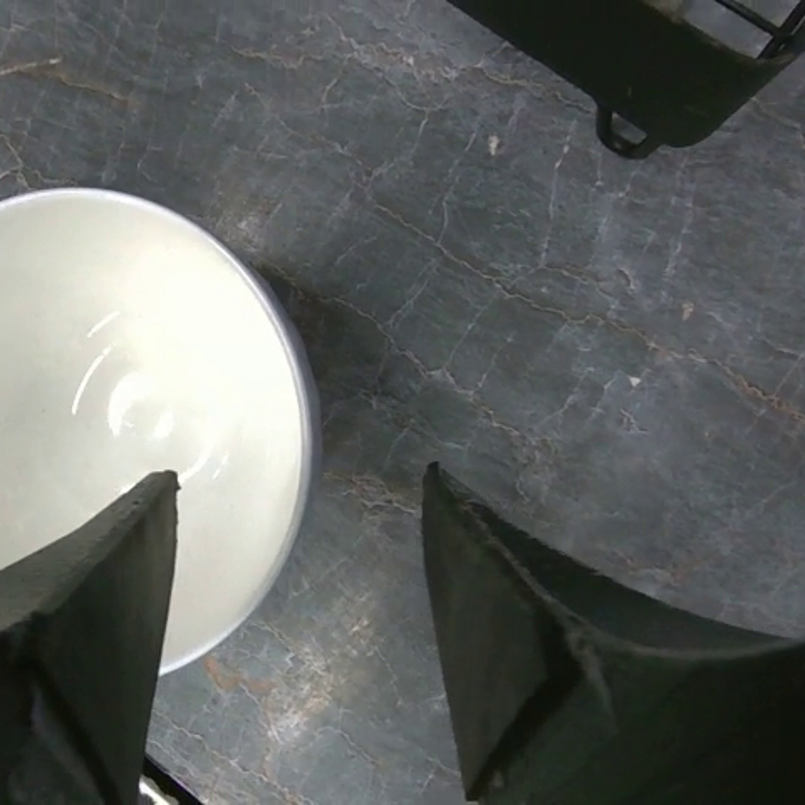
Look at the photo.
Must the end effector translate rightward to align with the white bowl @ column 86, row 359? No
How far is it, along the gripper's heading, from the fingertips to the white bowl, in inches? 2.6 in
